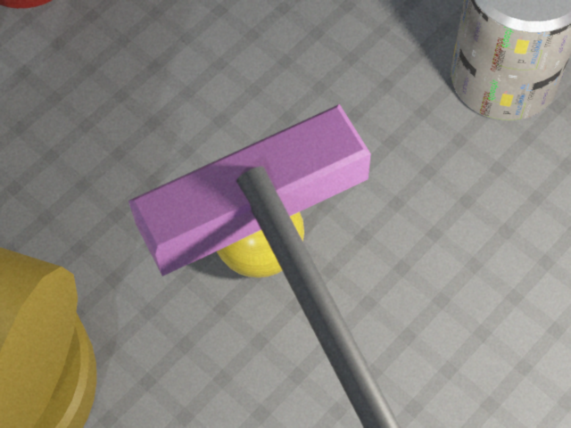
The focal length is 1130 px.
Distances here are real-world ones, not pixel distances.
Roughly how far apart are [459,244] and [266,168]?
323mm

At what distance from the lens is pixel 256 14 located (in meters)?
0.808

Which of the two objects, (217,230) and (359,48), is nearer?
(217,230)

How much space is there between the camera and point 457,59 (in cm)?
74.8

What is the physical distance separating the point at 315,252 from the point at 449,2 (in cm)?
21.9

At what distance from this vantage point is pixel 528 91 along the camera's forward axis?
72.8 centimetres

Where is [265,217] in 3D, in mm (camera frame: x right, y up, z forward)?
(-7, -1, 416)

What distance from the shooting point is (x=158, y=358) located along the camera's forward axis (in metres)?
0.695

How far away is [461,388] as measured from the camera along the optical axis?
682 millimetres

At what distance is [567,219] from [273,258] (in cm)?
19.8

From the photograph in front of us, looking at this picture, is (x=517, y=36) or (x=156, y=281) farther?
(x=156, y=281)

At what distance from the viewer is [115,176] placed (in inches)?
29.62

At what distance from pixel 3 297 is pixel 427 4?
39.8 cm

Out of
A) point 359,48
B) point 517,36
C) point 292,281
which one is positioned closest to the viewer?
point 292,281

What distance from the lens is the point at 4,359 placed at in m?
0.551

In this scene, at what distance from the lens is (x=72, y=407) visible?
0.648 meters

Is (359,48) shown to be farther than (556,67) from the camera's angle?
Yes

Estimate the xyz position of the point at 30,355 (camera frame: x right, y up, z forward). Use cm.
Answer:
(-13.2, -7.3, 58.4)

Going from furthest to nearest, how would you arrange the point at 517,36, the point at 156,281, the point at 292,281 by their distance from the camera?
the point at 156,281, the point at 517,36, the point at 292,281

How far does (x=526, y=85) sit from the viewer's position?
2.363 feet

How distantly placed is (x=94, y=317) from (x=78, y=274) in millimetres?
32

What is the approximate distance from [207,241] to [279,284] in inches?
11.51

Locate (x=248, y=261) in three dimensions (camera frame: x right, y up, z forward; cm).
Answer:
(-2.2, -2.9, 67.9)
